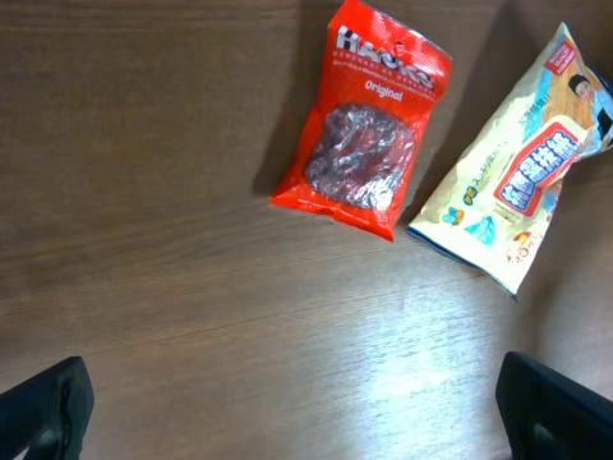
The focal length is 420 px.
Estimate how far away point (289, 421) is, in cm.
38.0
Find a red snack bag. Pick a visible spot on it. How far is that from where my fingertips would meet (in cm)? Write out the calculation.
Where the fingertips would meet: pixel (292, 377), depth: about 9.5 cm
Red snack bag: pixel (386, 69), depth: about 31.2 cm
Ahead = object depth - fingertip depth = 31.2 - 9.5 = 21.7 cm
Right of the fingertips: about 6.8 cm
Down from the fingertips: about -15.5 cm
Distance = sqrt(ahead^2 + right^2 + down^2) = sqrt(21.7^2 + 6.8^2 + (-15.5)^2) = 27.5 cm
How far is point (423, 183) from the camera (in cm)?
38.2
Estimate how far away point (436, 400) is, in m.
0.429
